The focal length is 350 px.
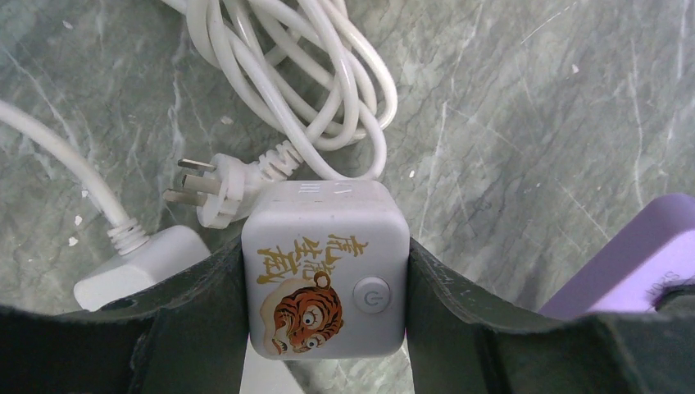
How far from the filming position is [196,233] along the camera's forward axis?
183mm

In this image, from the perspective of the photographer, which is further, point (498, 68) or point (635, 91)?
point (635, 91)

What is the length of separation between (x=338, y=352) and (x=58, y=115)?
0.160 meters

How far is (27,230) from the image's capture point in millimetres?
162

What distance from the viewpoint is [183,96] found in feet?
0.559

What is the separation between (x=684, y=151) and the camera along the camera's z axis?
0.275 meters

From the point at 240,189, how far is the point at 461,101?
0.141m

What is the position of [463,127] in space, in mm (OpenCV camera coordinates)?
(72, -44, 217)

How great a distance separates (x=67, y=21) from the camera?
0.153 metres

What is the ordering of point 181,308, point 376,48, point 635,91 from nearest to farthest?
point 181,308
point 376,48
point 635,91

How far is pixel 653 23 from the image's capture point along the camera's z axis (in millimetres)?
244

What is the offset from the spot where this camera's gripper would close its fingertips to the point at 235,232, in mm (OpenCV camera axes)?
(-53, 0, 40)

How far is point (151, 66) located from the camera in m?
0.164

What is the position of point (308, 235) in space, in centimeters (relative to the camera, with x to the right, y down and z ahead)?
(-1.2, 1.1, 11.3)

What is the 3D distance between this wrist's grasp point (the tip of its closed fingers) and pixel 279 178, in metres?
0.041

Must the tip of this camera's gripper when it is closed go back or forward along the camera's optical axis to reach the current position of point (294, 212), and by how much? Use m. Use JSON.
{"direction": "back", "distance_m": 0.035}

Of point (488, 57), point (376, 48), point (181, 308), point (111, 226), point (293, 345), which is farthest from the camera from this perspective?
point (488, 57)

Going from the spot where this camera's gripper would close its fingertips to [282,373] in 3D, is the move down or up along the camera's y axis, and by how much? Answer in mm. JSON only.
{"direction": "down", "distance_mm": 85}

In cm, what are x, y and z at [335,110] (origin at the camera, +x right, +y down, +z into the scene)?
(-0.5, -4.2, 16.8)

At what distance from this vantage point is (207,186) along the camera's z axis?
15.2 centimetres

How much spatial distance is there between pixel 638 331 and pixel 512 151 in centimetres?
21.7

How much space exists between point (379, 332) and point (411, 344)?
1.2 centimetres

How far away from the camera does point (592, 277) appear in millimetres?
173

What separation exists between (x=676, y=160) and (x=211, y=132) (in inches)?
13.41

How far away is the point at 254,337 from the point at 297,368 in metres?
0.110

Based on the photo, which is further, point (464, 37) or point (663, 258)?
point (464, 37)

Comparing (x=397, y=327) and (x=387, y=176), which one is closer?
(x=397, y=327)
